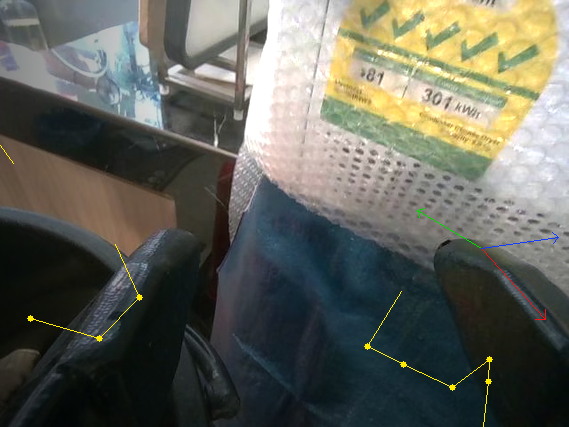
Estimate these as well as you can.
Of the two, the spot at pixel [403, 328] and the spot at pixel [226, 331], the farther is the spot at pixel [226, 331].
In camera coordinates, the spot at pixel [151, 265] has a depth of 7.3 centimeters.
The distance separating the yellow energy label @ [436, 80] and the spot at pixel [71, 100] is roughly 42.5 centimeters.
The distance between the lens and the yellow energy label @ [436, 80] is 15.3 centimeters.
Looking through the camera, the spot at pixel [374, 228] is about 22.8 centimeters away.
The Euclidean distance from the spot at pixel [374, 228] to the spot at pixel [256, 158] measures 9.9 centimeters.
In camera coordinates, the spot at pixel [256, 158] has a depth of 26.1 centimeters.
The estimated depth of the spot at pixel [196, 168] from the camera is 40.5 centimeters.
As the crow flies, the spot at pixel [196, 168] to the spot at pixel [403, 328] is 27.3 centimeters.
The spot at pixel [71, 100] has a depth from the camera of 41.9 centimeters.
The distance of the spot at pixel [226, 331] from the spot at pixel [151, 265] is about 38.9 centimeters.
